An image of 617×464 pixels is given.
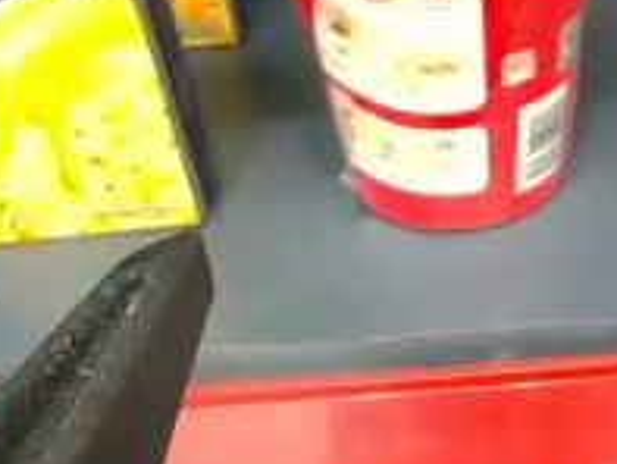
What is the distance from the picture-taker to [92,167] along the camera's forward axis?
1.054 feet

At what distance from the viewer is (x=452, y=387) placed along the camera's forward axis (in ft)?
0.87

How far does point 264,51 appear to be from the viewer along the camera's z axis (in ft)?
1.39

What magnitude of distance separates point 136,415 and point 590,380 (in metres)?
0.18

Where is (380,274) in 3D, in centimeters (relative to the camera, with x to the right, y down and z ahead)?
(2.1, 1.2, 29.8)

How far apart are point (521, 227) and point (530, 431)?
69mm

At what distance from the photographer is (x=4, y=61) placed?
303 millimetres

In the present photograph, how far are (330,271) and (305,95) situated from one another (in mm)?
107

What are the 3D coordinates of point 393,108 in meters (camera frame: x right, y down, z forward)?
(0.024, -0.033, 0.284)

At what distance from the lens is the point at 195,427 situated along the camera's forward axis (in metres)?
0.27

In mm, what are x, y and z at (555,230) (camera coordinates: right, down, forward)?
(73, -1, 302)

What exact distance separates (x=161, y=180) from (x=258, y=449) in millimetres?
92

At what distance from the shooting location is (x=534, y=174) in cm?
29.7

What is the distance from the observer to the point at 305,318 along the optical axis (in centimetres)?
28.7

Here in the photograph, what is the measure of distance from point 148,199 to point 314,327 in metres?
0.07

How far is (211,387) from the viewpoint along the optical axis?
0.28m

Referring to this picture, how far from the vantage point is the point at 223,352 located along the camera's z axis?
28.2 centimetres

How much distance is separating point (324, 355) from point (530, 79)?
91 mm
